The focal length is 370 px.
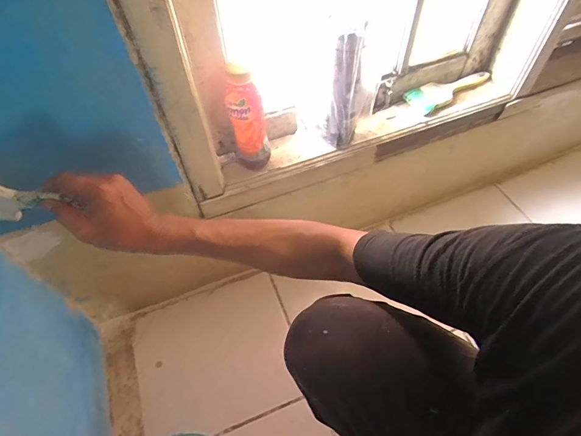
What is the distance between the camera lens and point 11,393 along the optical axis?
459 millimetres

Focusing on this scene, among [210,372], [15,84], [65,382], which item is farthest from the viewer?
[210,372]

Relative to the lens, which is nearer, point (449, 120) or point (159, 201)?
point (159, 201)

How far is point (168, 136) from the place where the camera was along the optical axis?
0.507 meters

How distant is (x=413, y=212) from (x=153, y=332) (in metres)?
0.652

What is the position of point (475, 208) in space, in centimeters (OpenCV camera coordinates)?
(45.2, -2.3, 89.9)

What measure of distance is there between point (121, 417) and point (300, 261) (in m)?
0.493

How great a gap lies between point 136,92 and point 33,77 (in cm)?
10.2

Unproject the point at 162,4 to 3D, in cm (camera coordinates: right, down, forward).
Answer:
(-13.1, -22.0, 37.9)

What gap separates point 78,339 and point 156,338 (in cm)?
14.5

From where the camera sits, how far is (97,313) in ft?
2.551

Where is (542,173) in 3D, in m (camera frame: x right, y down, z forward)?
(0.672, -0.119, 0.981)

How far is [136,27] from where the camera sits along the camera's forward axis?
39.0 centimetres

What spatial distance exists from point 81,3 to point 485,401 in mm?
533

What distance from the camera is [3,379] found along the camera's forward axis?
45.5cm

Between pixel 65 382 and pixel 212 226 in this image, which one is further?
pixel 65 382

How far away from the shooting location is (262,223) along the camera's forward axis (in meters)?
0.468

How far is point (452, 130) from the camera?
2.429 ft

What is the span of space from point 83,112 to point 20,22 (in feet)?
0.345

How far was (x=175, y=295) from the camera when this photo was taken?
0.812 meters

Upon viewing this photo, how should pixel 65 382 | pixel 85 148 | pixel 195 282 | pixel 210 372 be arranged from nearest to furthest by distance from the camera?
pixel 85 148, pixel 65 382, pixel 210 372, pixel 195 282

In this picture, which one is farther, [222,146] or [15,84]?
[222,146]

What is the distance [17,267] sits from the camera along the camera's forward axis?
551 millimetres
